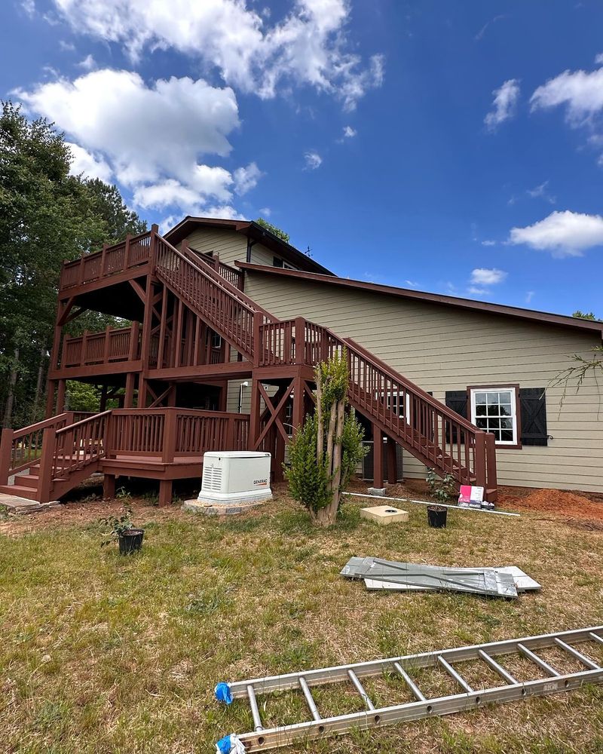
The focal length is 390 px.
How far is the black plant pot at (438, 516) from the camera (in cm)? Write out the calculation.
Edge pixels: (437, 505), (437, 528)
Actual size ~ 31.3 cm
Size in the image = 528 - 505 = 23 px
Distance from the camera = focal length * actual size / size in the image = 390 * 31.3 / 23 = 530.7 cm
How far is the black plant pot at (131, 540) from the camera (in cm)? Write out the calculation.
Edge pixels: (131, 528), (131, 554)
Actual size ~ 29.1 cm
Size in the image = 554 - 528 = 26 px
Distance from the camera = focal length * actual size / size in the image = 390 * 29.1 / 26 = 436.5 cm
